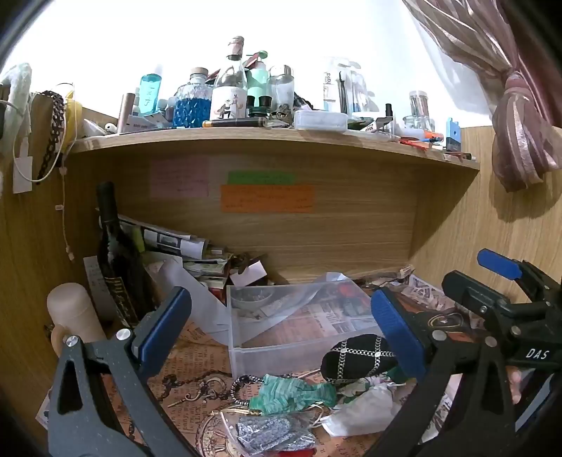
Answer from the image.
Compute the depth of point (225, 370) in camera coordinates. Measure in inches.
10.6 inches
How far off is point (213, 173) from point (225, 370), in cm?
38.0 centimeters
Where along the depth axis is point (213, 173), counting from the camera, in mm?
441 millimeters
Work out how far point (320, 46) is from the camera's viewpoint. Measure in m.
0.407 meters
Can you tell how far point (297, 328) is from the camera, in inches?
15.0 inches
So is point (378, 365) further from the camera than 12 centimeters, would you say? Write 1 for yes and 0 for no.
1
